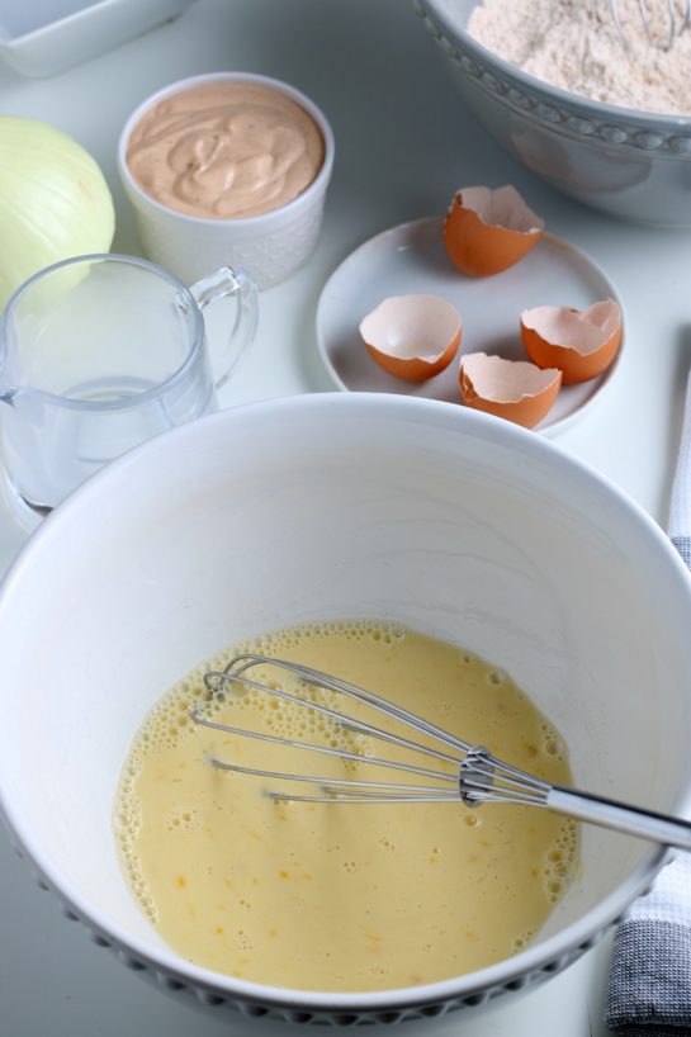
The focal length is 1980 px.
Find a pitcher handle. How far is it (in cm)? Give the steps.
Pixel: (242, 317)
Edge pixels: (225, 383), (227, 266)
Size in pixels = sqrt((227 - 225)^2 + (383 - 266)^2) = 117 px
True size: about 5.0 cm
Depth = focal length * true size / size in pixels = 1980 * 5.0 / 117 = 84.6 cm
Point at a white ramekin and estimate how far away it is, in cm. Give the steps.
Pixel: (230, 237)
Edge pixels: (126, 192), (321, 219)
Size in pixels = sqrt((321 - 126)^2 + (219 - 192)^2) = 197 px
True size: about 8.8 cm
Depth = focal length * true size / size in pixels = 1980 * 8.8 / 197 = 88.4 cm
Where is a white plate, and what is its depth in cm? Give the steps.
Pixel: (469, 296)
Edge pixels: (320, 306), (619, 303)
Size in pixels = sqrt((619 - 320)^2 + (306 - 303)^2) = 299 px
True size: about 13.7 cm
Depth = focal length * true size / size in pixels = 1980 * 13.7 / 299 = 90.7 cm
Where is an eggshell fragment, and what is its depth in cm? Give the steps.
Pixel: (412, 335)
Edge pixels: (363, 337), (462, 332)
Size in pixels = sqrt((462 - 363)^2 + (337 - 332)^2) = 99 px
True size: about 4.4 cm
Depth = focal length * true size / size in pixels = 1980 * 4.4 / 99 = 88.0 cm
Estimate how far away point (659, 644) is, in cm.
67.7
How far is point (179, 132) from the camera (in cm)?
90.3
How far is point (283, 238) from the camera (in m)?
0.887
